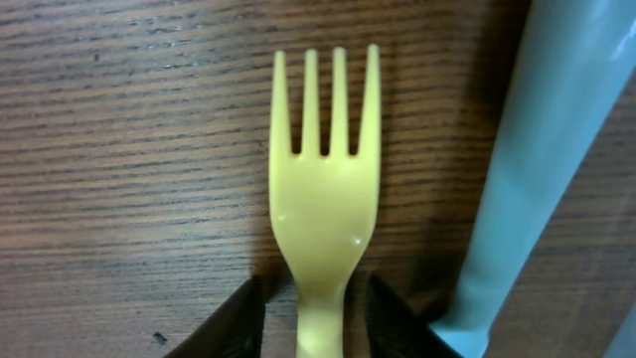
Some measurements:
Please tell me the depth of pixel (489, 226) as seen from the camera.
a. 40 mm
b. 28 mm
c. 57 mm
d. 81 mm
d
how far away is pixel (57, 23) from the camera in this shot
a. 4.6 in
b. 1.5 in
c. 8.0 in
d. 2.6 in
d
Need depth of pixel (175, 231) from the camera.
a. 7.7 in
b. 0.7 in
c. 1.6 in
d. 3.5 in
d
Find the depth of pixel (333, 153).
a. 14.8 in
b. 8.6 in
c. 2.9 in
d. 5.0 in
c
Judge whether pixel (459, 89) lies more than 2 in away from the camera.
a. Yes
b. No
a
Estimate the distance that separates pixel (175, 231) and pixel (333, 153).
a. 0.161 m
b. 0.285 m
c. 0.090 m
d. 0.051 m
d
